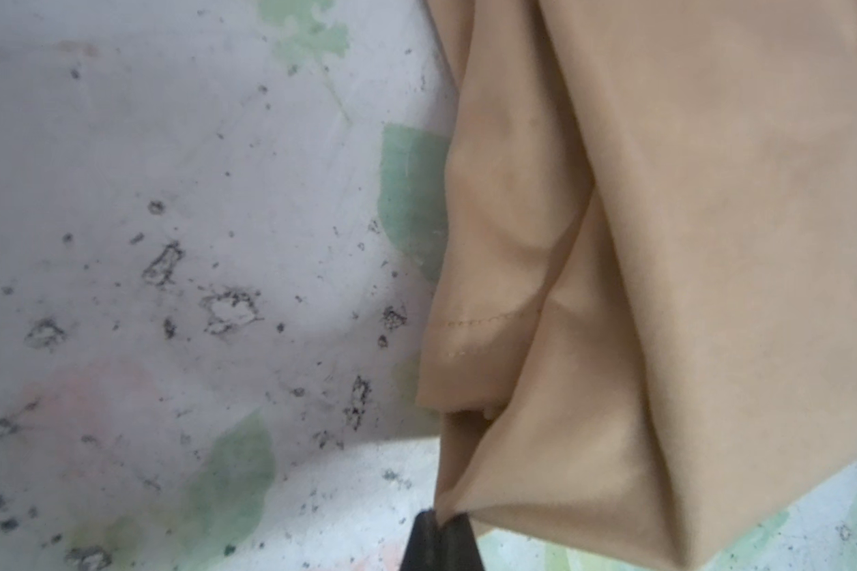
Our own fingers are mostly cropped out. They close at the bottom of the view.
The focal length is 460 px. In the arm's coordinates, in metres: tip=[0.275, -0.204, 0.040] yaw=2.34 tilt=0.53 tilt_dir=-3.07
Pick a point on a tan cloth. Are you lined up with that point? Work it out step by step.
Tan cloth: pixel (752, 162)
Going straight down, the gripper lands at: (399, 476)
Offset right in the image ~ 0.077 m
Offset up in the image ~ 0.075 m
Image right, in the arm's axes = (cos(yaw), sin(yaw)) = (cos(2.34), sin(2.34)) = (-0.696, 0.718)
Image up, in the arm's axes = (-sin(yaw), cos(yaw)) = (-0.718, -0.696)
Move = offset right * image right + offset up * image up = 0.077 * (-0.696, 0.718) + 0.075 * (-0.718, -0.696) = (-0.107, 0.003) m
New position = tip + move = (0.275, -0.204) + (-0.107, 0.003) = (0.168, -0.201) m
Distance to move = sqrt((-0.107)**2 + 0.003**2) = 0.107 m
Lined up (within 0.02 m)? 0.107 >= 0.02, so no
